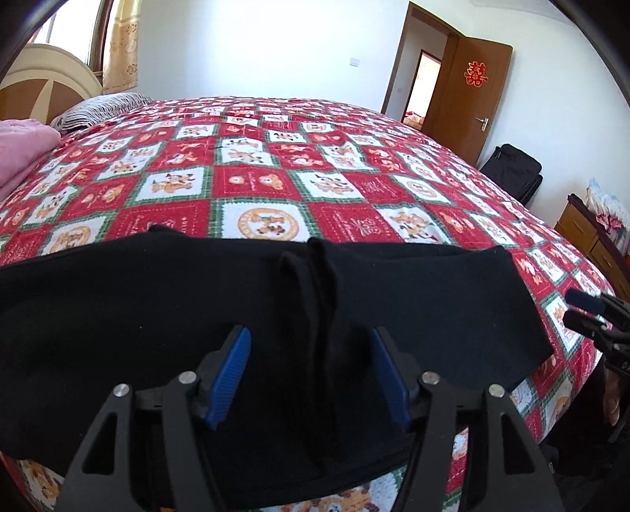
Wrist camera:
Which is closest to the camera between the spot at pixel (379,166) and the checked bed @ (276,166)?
checked bed @ (276,166)
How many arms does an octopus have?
An octopus has eight arms.
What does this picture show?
Black grippers with blue pads are held over a dark piece of fabric on a bed with a red, white and green patterned cover, in a room with white walls and an open door.
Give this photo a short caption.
Grippers over black fabric in a bedroom
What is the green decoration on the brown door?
The door's decoration is red, not green.
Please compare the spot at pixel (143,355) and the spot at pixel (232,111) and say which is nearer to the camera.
spot at pixel (143,355)
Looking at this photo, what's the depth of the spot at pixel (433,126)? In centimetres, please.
206.0
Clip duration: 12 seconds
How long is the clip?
12 seconds
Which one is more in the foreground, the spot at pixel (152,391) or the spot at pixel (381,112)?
spot at pixel (152,391)
